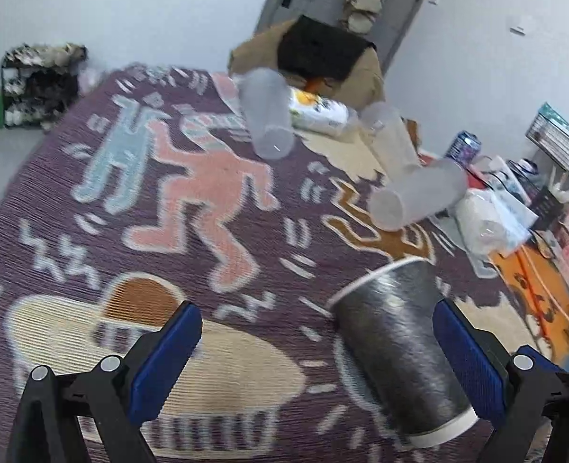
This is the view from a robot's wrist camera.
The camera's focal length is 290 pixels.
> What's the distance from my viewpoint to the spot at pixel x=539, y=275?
441 mm
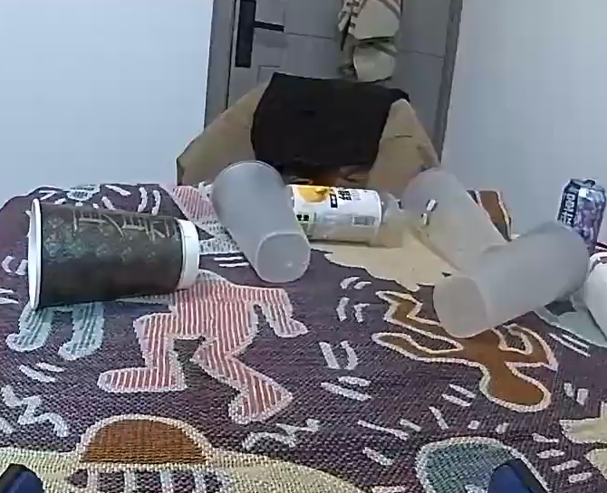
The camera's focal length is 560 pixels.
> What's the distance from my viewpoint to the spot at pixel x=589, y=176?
1320 mm
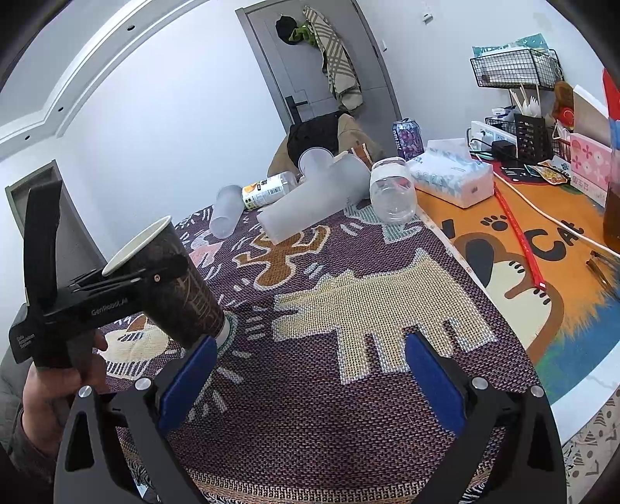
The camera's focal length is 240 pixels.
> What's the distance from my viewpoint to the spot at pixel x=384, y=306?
203 mm
